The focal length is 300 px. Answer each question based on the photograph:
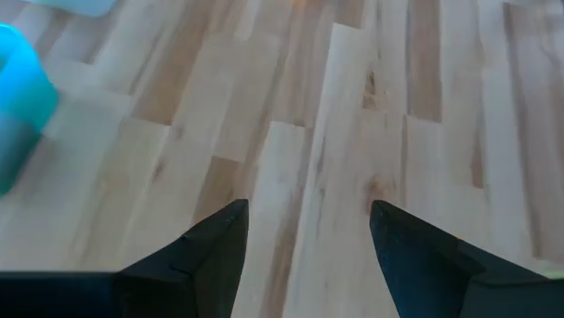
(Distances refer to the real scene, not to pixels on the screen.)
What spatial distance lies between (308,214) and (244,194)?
0.06m

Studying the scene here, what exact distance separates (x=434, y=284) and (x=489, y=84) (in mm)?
362

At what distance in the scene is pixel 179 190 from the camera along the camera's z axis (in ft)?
0.84

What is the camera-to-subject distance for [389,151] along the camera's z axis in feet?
0.97

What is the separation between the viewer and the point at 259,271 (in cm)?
24.0

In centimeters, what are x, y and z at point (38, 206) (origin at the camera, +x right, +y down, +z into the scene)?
(-19.2, 3.8, 23.8)

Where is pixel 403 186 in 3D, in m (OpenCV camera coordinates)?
(0.116, 0.026, 0.283)

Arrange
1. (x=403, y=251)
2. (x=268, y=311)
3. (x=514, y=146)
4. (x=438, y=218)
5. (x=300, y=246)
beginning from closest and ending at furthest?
1. (x=403, y=251)
2. (x=268, y=311)
3. (x=300, y=246)
4. (x=438, y=218)
5. (x=514, y=146)

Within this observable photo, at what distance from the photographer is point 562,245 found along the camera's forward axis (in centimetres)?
28.0

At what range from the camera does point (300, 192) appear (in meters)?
0.27

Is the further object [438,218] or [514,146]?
[514,146]

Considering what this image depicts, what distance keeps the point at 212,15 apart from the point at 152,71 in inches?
3.71

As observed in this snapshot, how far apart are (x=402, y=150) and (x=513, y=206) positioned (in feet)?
0.40

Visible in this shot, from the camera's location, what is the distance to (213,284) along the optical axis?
0.221 ft

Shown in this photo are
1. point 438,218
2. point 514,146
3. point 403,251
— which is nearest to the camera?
point 403,251

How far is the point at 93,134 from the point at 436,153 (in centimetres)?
32.4

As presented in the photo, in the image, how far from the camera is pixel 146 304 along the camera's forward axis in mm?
40

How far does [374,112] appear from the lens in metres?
0.31

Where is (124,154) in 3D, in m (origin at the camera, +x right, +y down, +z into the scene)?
(-0.137, -0.004, 0.262)

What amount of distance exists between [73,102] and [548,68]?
20.94 inches

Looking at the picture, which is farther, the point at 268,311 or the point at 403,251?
the point at 268,311

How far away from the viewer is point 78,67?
28.8cm

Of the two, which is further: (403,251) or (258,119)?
(258,119)
